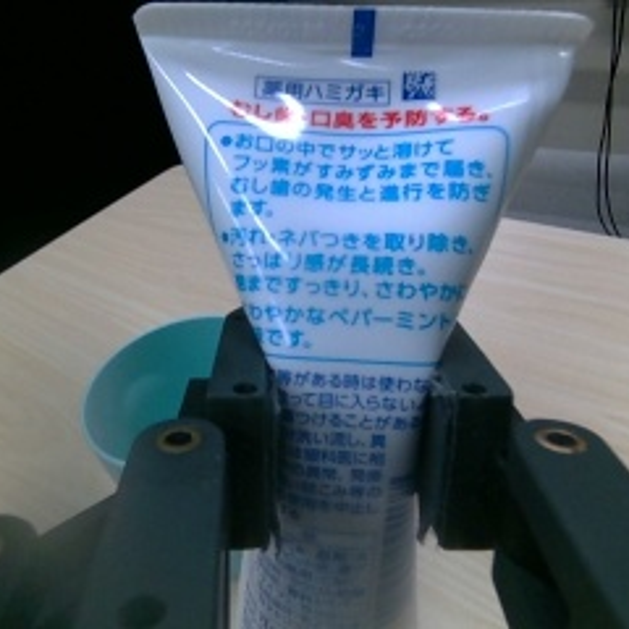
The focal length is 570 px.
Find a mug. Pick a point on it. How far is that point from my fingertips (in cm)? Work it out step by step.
Where the fingertips would meet: at (329, 347), depth ≈ 11.2 cm
Mug: at (150, 394), depth ≈ 27.0 cm
Ahead = object depth − fingertip depth = 27.0 − 11.2 = 15.8 cm
Right of the fingertips ≈ -7.2 cm
Down from the fingertips ≈ 3.2 cm
Distance = √(ahead² + right² + down²) = √(15.8² + (-7.2)² + 3.2²) = 17.7 cm
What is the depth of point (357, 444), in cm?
8.5
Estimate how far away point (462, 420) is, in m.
0.076
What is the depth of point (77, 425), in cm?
36.7
